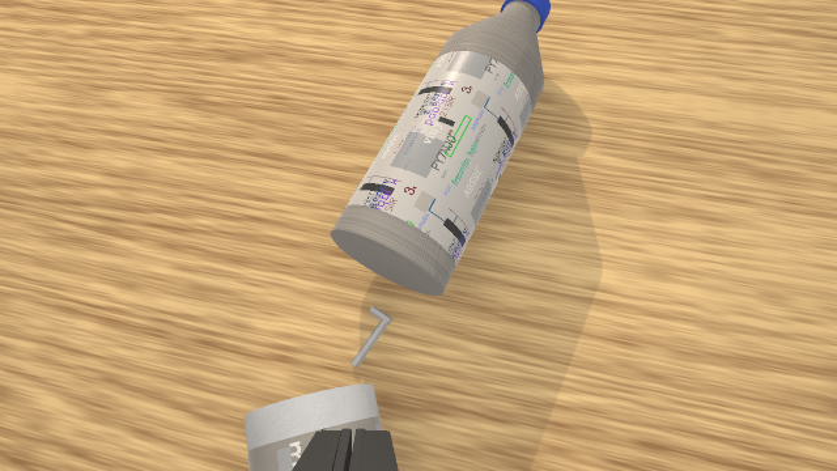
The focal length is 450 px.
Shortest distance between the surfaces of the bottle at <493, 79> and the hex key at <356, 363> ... 18mm
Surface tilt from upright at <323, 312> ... 90 deg
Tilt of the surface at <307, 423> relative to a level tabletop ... 10 deg
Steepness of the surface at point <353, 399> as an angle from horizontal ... 52 deg
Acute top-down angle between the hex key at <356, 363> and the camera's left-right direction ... 55 deg
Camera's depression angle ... 68 deg
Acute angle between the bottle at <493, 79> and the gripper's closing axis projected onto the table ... 63 deg
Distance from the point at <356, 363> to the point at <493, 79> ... 172mm
